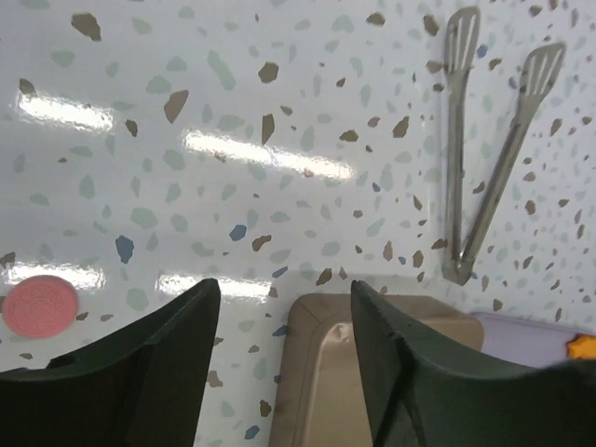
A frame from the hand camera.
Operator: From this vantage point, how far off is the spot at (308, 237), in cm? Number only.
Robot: 33.6
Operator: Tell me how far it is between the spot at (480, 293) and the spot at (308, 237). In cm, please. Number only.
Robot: 24.1
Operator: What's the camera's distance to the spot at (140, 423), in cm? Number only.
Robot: 7.2
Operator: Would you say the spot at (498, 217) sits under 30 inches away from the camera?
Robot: yes
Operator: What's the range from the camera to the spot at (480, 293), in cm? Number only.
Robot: 43.5
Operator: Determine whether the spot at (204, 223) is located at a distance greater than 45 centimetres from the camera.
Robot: no
